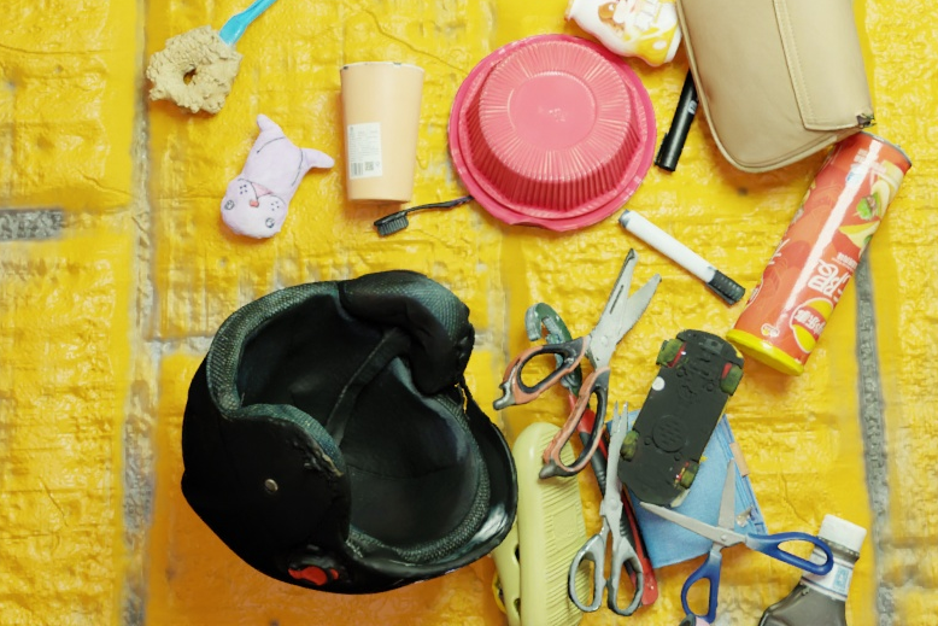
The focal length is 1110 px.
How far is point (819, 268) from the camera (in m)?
0.931
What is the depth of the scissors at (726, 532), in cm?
90.9
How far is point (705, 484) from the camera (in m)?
0.937
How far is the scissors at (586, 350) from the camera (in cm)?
94.1
